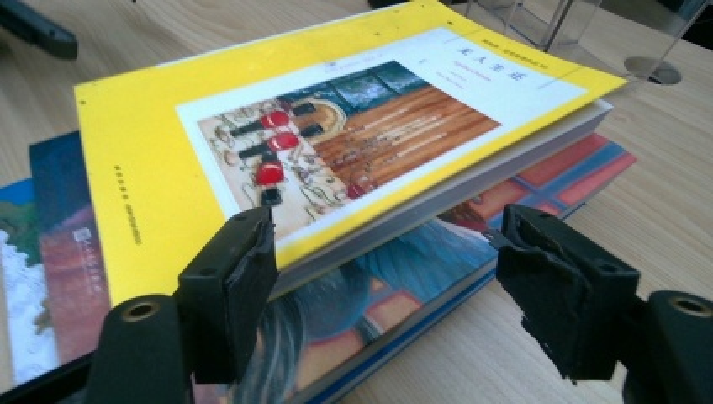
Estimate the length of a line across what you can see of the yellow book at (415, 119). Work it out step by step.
True span ~ 22.8 cm
Endpoints: (93, 201), (602, 73)
Span in the image = sqrt((602 - 93)**2 + (201 - 73)**2) = 525 px
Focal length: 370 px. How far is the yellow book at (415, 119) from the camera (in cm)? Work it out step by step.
Depth = focal length * true span / span in the image = 370 * 22.8 / 525 = 16.1 cm
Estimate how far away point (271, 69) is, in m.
0.195
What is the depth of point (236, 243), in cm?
7.5
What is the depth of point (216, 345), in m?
0.066
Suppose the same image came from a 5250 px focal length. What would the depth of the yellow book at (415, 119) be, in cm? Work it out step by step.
Depth = focal length * true span / span in the image = 5250 * 22.8 / 525 = 228.0 cm
